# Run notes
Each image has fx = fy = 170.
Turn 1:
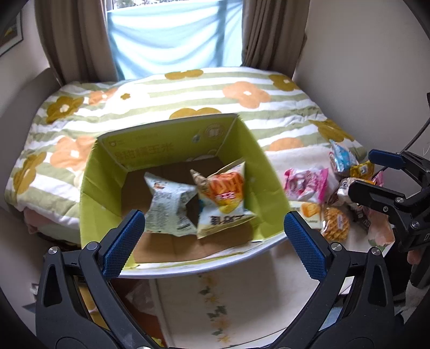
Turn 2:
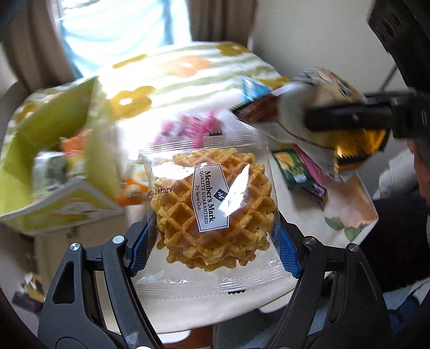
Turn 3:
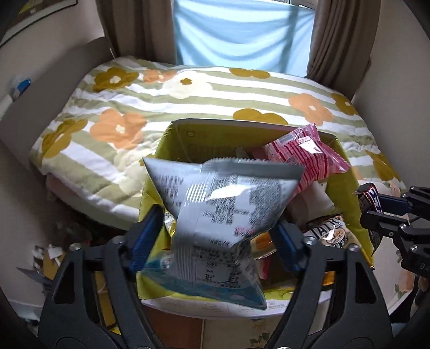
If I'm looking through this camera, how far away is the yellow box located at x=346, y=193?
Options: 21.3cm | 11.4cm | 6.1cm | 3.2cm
21.3cm

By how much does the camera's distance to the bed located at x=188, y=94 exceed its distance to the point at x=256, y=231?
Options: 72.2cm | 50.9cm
72.2cm

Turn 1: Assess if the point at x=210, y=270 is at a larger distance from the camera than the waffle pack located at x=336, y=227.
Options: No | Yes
No

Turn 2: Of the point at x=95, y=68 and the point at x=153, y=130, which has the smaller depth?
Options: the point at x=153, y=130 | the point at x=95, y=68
the point at x=153, y=130

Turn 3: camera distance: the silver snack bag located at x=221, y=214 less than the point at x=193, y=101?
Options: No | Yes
Yes

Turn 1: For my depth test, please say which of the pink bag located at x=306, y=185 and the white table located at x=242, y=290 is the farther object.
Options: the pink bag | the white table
the pink bag

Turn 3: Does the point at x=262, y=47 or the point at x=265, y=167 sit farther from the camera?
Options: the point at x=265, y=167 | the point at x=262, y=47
the point at x=262, y=47

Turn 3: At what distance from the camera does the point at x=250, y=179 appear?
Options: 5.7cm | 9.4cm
9.4cm

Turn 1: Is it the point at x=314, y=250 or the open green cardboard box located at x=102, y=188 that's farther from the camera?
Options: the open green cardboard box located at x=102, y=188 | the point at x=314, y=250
the open green cardboard box located at x=102, y=188

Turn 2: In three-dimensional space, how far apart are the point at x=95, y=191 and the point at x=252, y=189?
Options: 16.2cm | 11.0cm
16.2cm

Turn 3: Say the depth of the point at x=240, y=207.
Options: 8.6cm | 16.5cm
8.6cm

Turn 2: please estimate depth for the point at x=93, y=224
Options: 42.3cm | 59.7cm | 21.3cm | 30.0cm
21.3cm

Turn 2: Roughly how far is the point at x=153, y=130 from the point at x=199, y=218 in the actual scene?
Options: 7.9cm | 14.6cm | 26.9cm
26.9cm

